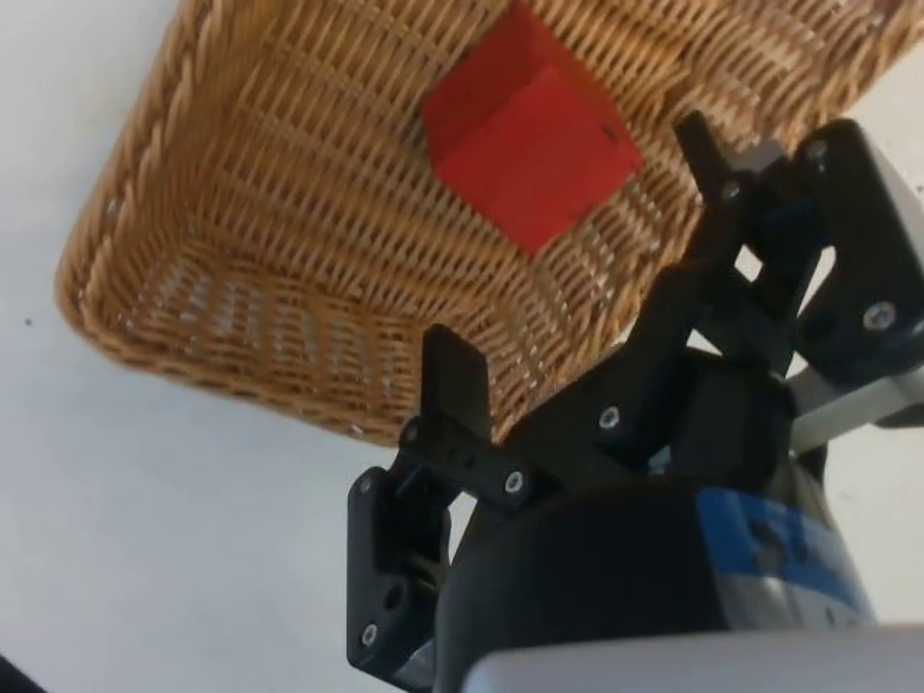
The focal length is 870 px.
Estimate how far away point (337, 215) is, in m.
0.347
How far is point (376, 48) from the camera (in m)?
0.303
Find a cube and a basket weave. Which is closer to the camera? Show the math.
Cube: pixel (529, 132), depth ≈ 26.5 cm
Basket weave: pixel (244, 244), depth ≈ 35.1 cm
Depths: 26.5 < 35.1
Closer: cube
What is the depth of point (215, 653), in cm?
58.4
